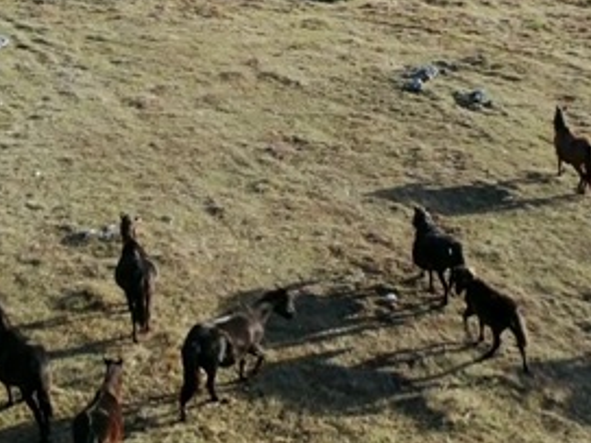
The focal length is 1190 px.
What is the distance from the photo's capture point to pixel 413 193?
21.8m

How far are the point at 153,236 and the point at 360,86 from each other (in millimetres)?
9048

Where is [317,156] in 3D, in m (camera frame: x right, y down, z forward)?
(0.43, -1.28, 23.14)

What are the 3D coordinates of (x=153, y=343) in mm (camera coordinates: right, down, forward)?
(-1929, 1661, 16333)

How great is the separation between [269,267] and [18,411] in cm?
524

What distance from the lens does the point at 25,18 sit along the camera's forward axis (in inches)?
1201

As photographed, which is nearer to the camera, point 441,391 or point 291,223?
point 441,391

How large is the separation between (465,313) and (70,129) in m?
10.1

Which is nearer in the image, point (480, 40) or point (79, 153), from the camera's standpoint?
point (79, 153)

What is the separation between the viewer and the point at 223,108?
2535 centimetres

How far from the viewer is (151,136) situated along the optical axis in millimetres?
23588

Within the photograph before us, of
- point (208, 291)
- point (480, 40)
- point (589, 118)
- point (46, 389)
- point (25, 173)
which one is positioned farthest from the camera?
point (480, 40)

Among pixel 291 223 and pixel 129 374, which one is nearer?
pixel 129 374

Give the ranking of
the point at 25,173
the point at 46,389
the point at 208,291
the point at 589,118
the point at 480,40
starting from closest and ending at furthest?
the point at 46,389, the point at 208,291, the point at 25,173, the point at 589,118, the point at 480,40

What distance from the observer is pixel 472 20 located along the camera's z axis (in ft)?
108

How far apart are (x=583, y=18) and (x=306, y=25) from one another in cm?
834

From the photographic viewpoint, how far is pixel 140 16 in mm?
31513

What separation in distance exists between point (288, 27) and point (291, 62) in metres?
3.24

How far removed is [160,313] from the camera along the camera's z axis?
17.2 m

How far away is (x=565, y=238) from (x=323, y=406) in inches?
270

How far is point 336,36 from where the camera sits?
30774 mm

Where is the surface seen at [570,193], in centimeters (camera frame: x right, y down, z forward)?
(511, -53, 2192)

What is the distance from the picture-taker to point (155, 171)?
2195 centimetres
